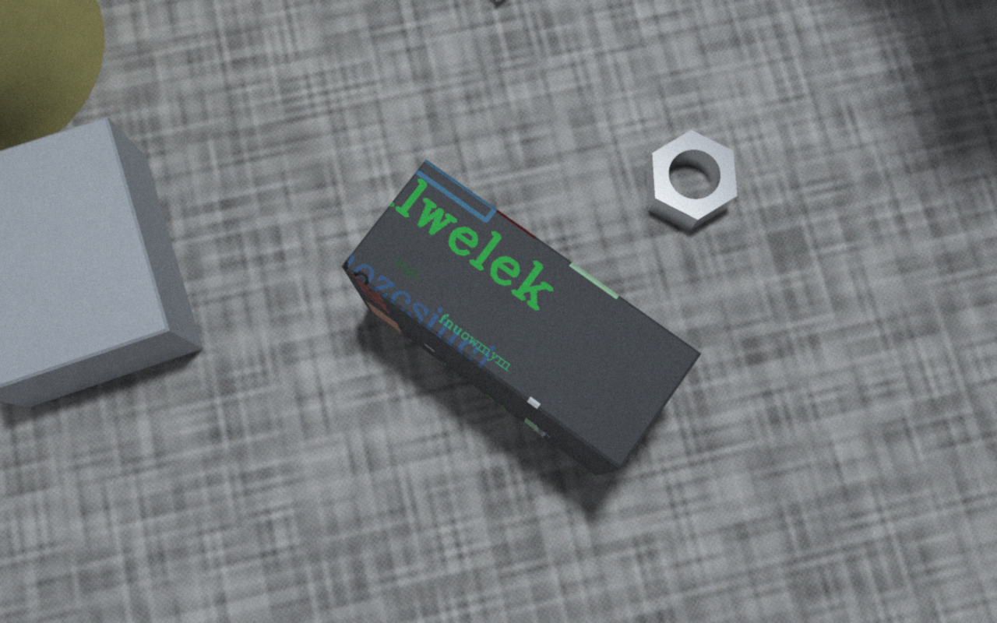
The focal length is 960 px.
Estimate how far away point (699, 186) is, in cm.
31.6
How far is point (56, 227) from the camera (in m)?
0.276
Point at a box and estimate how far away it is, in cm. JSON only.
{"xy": [518, 320], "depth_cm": 24.8}
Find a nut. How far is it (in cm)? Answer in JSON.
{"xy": [699, 157], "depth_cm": 30.9}
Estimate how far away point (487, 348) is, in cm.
24.6
